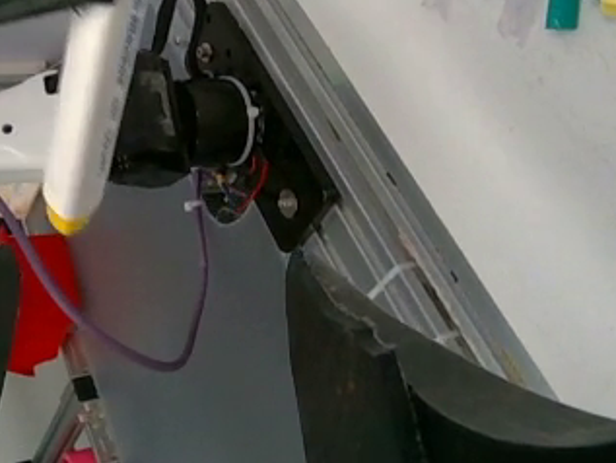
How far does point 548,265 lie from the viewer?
0.383 m

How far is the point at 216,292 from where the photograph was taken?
63.8cm

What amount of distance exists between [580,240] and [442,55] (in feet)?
0.391

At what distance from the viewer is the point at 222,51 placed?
570 mm

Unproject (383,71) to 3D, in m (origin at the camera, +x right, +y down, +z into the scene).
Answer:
(0.043, -0.094, 0.451)

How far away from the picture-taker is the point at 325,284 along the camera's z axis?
12.4 cm

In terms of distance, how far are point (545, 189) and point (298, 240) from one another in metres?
0.193

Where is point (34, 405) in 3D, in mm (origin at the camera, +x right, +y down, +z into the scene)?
(-405, 259, 1097)

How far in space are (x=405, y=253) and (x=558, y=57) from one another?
6.02 inches

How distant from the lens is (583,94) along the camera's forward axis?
356 mm

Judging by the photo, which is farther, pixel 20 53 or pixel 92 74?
pixel 20 53

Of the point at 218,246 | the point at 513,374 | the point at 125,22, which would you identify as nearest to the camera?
the point at 125,22

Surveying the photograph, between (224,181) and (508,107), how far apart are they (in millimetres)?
255

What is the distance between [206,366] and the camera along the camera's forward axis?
66.5cm

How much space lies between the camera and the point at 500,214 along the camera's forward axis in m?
0.401

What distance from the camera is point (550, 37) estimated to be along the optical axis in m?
0.365

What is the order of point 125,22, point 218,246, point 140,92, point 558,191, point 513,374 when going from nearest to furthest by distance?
point 125,22 < point 558,191 < point 513,374 < point 140,92 < point 218,246

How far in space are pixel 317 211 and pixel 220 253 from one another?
14.4 centimetres

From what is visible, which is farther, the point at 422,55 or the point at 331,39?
the point at 331,39

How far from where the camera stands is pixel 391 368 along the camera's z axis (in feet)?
0.303

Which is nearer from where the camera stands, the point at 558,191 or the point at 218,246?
the point at 558,191

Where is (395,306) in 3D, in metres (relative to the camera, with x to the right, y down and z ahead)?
(0.050, 0.044, 0.473)

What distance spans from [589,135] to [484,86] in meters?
0.061
